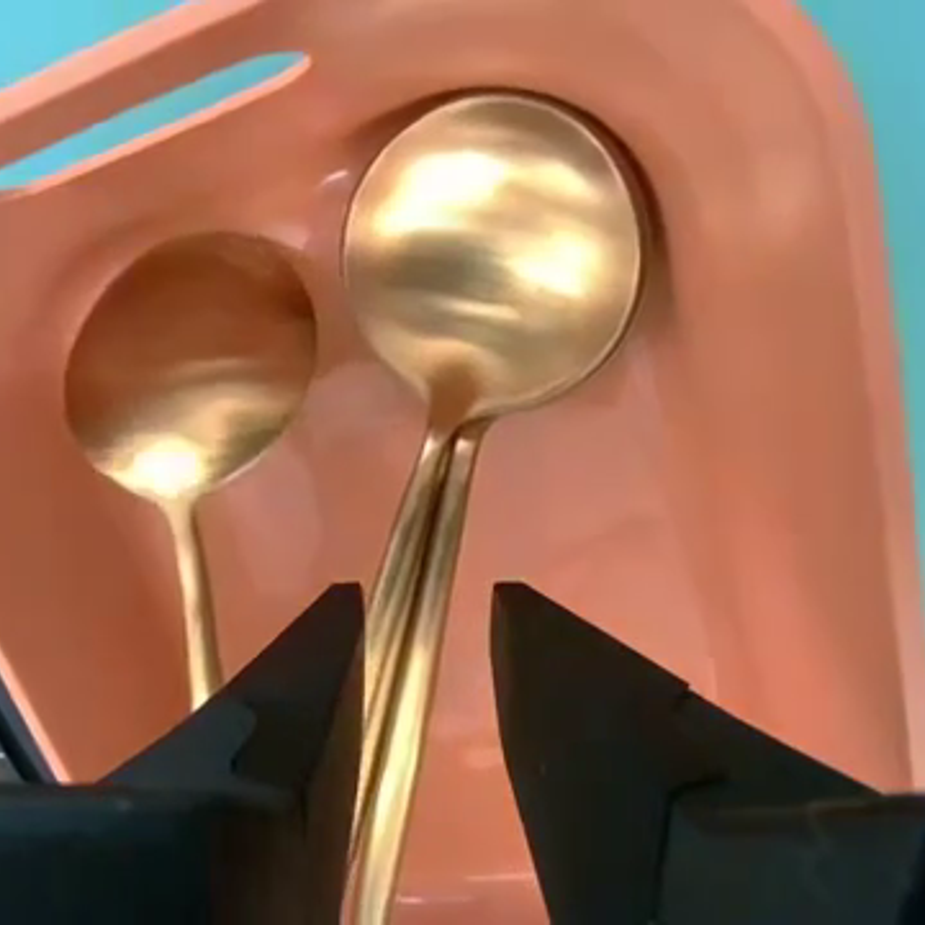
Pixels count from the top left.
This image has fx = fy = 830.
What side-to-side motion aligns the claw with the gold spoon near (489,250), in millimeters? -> 13 millimetres right
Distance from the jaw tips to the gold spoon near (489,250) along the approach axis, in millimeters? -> 41 millimetres
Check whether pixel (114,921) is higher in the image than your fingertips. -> no
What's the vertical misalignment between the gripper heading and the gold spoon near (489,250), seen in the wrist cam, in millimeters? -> 43 millimetres up
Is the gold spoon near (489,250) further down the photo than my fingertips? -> no
